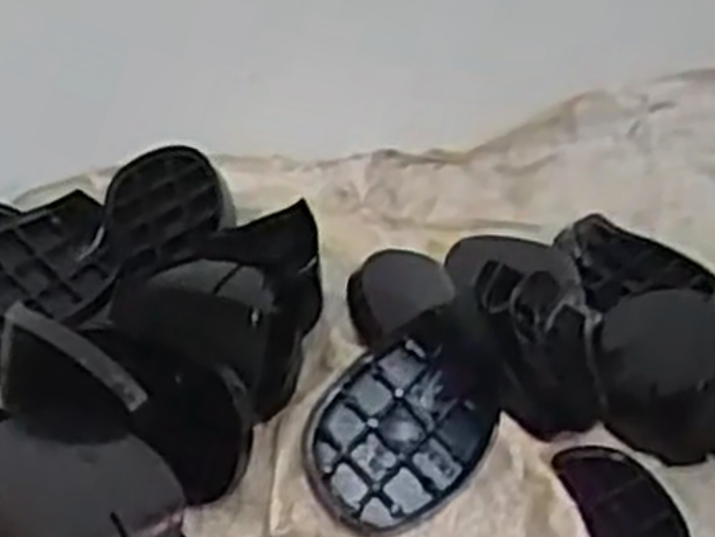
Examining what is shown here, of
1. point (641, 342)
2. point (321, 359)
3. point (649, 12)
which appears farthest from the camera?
point (649, 12)

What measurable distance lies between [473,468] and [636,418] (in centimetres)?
18.2

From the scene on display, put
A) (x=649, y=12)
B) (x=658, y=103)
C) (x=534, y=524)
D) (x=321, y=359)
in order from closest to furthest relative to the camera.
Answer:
(x=534, y=524) → (x=321, y=359) → (x=658, y=103) → (x=649, y=12)

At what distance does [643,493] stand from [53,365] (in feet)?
1.181

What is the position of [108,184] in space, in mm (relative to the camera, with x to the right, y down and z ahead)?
(-173, -59, 815)

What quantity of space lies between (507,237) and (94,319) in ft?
1.154

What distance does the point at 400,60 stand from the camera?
1.116 meters

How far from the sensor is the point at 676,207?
1.030 metres

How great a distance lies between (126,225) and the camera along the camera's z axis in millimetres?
783

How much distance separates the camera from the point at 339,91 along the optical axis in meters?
1.134

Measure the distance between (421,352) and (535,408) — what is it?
94 millimetres

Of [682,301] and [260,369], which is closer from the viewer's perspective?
[260,369]

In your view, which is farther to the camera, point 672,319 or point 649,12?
point 649,12

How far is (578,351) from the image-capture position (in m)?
0.822

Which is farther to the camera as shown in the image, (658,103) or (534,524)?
(658,103)

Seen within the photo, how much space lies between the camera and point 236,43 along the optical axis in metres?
1.008

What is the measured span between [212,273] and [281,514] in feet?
0.478

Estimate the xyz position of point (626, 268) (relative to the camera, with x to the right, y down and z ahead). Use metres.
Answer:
(0.206, 0.001, 0.938)

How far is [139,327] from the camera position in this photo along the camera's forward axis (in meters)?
0.676

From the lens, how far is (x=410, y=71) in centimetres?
114.1

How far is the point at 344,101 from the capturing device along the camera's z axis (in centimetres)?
115.6

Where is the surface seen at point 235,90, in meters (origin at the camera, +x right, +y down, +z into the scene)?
(-0.112, -0.162, 1.080)

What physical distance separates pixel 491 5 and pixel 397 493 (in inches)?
22.82
